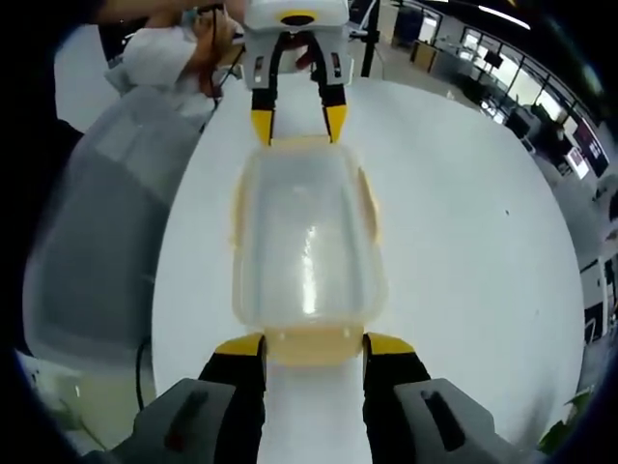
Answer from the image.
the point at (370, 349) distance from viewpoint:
9 cm.
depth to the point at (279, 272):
18 cm.
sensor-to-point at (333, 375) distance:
17 cm.
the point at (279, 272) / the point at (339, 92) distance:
18 cm.
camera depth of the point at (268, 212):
21 cm.
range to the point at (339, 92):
16 cm.
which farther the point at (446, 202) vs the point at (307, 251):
The point at (446, 202).
